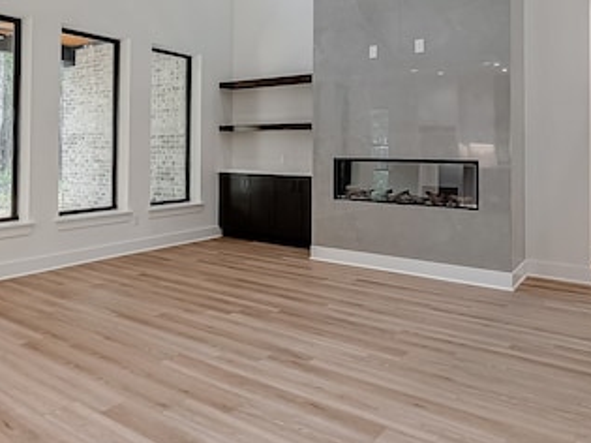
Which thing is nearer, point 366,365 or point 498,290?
point 366,365

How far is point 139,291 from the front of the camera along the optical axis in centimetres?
422

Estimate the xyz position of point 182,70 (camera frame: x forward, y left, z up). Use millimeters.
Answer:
(6481, 1421, 1894)

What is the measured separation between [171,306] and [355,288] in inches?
62.2

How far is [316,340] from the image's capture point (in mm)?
3360

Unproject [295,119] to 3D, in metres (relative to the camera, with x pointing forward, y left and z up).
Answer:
(6.72, 0.03, 1.29)

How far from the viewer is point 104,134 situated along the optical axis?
550 centimetres

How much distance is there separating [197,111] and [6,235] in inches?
115

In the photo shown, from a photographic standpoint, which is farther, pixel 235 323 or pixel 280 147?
pixel 280 147

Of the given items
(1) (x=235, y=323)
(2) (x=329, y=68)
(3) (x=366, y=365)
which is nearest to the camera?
(3) (x=366, y=365)

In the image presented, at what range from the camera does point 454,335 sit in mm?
3645

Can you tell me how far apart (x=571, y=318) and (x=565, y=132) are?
185cm

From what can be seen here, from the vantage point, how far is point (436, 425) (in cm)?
244

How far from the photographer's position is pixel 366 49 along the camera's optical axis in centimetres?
534

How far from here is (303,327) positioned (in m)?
3.60

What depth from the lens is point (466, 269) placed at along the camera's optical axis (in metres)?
5.07

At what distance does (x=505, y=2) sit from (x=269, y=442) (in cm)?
415

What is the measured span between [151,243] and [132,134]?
1244 millimetres

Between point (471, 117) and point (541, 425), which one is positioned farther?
point (471, 117)

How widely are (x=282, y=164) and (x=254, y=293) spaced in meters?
2.79

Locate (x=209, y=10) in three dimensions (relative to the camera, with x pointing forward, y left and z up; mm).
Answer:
(6548, 1105, 2688)

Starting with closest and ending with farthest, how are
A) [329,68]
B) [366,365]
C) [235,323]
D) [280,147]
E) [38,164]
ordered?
[366,365], [235,323], [38,164], [329,68], [280,147]

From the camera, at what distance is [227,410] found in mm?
2417
